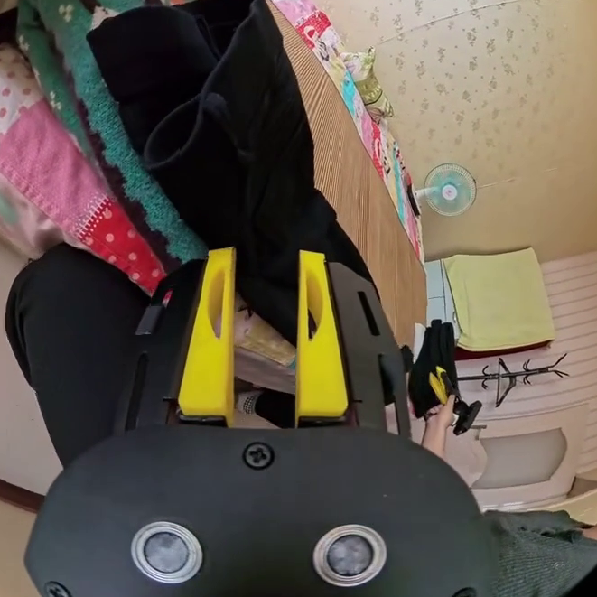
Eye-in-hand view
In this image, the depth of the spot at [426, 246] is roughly 250.5 cm.
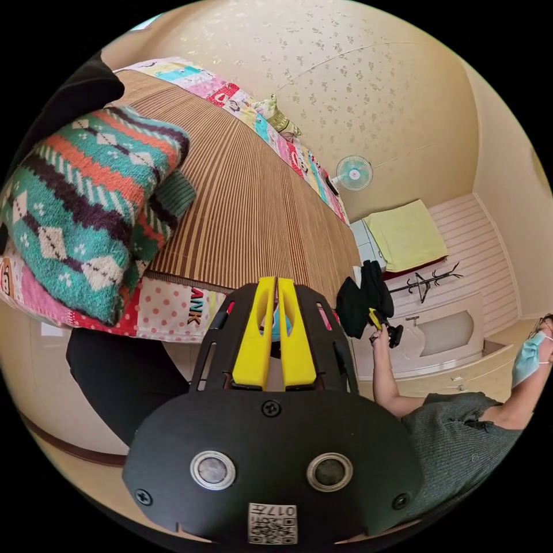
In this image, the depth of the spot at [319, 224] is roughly 86.2 cm.
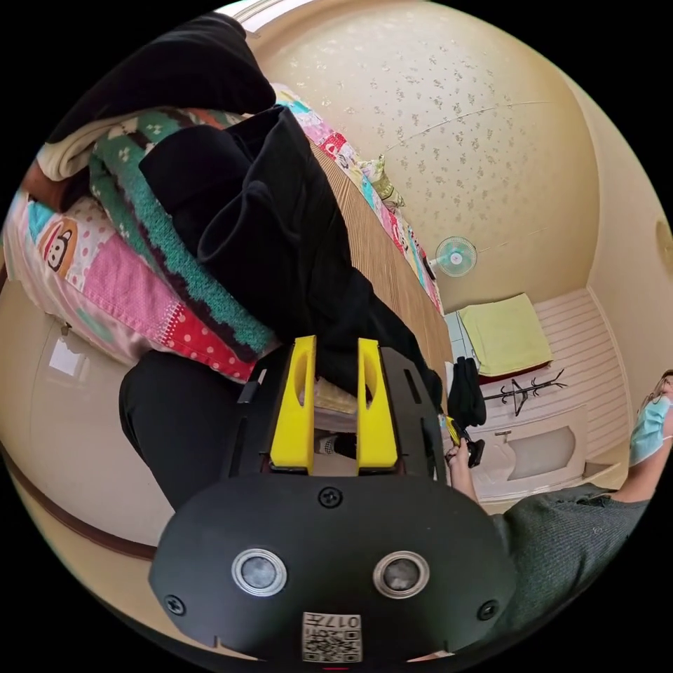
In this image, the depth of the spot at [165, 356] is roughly 18.4 cm.
